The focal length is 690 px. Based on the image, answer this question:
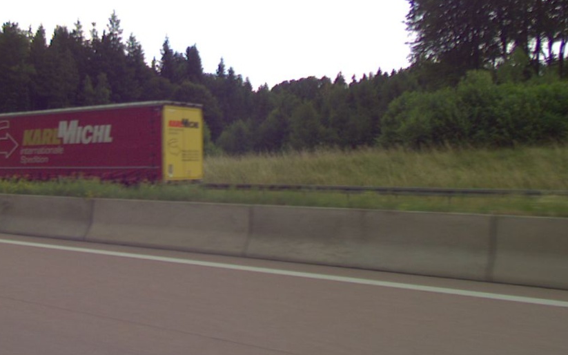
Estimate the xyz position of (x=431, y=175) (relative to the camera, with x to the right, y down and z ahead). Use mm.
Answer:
(6285, -122, 32837)

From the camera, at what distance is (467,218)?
9.57m

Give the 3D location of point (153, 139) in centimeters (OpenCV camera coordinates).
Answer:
(-506, -143, 2636)

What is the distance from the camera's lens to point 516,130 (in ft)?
121

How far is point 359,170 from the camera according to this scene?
1402 inches

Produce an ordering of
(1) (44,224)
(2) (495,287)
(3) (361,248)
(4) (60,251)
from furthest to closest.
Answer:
(1) (44,224), (4) (60,251), (3) (361,248), (2) (495,287)

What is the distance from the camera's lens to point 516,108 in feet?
120

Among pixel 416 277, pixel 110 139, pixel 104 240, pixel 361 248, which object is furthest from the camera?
pixel 110 139

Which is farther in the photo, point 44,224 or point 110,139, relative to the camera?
point 110,139

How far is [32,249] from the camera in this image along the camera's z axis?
35.3ft

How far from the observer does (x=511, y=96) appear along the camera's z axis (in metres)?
36.8

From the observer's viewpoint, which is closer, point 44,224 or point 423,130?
point 44,224

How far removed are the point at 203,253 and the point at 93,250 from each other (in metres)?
1.81

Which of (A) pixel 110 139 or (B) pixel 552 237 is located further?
(A) pixel 110 139

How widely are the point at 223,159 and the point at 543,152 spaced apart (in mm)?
15233

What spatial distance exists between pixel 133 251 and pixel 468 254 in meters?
5.00

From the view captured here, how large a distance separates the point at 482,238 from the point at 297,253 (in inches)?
97.5

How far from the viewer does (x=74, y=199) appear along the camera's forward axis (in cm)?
1294

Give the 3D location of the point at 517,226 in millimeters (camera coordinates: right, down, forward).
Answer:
(2763, 577, 9326)

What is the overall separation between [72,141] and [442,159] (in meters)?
17.8

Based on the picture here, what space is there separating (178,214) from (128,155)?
15.9m

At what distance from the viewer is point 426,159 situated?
3544 centimetres

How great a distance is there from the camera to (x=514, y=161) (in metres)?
33.4
